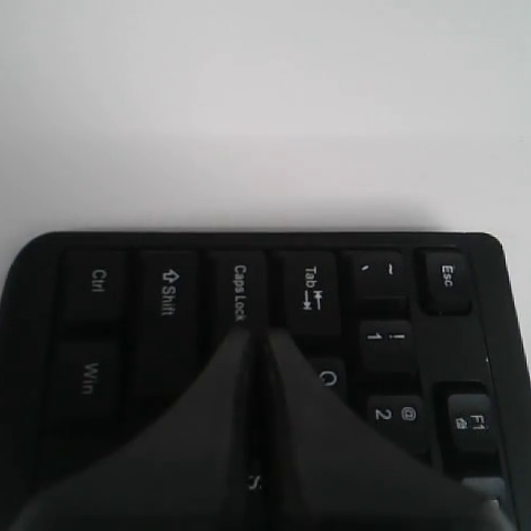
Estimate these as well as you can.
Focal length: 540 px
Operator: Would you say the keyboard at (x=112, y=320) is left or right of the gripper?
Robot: left
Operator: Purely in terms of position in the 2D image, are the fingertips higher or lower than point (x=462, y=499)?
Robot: Higher
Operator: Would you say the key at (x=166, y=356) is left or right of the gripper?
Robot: left
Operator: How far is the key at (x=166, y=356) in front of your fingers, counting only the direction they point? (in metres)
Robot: 0.017
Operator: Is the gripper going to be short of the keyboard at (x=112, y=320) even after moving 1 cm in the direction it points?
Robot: Yes
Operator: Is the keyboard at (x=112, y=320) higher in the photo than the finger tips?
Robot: Yes
